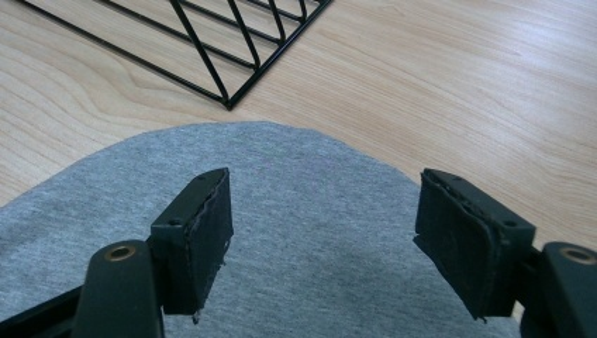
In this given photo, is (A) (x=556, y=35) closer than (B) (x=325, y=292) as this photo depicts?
No

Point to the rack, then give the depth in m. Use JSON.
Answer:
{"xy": [228, 103], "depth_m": 0.173}

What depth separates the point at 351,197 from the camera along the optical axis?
0.14m

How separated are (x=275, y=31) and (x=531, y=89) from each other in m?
0.18

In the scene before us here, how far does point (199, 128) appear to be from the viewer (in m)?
0.16

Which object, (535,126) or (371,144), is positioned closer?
(371,144)

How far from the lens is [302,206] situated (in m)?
0.14

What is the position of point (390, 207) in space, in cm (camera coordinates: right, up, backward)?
(4.3, -1.8, -14.3)

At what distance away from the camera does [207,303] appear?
11.8 centimetres

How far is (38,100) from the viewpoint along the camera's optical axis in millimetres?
166

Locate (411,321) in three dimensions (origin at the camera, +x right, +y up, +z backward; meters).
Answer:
(0.045, -0.060, -0.120)

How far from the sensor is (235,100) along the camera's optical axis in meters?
0.18

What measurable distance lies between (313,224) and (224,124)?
7.0cm

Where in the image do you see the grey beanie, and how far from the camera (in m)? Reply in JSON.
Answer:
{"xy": [310, 204], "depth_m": 0.143}

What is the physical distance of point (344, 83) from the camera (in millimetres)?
194

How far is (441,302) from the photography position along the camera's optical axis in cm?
12.3

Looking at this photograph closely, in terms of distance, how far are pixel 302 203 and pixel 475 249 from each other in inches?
3.20

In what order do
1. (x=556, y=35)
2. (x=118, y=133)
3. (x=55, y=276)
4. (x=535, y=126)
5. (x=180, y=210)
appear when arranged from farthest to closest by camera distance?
(x=556, y=35) → (x=535, y=126) → (x=118, y=133) → (x=55, y=276) → (x=180, y=210)

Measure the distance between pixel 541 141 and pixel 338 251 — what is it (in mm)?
150
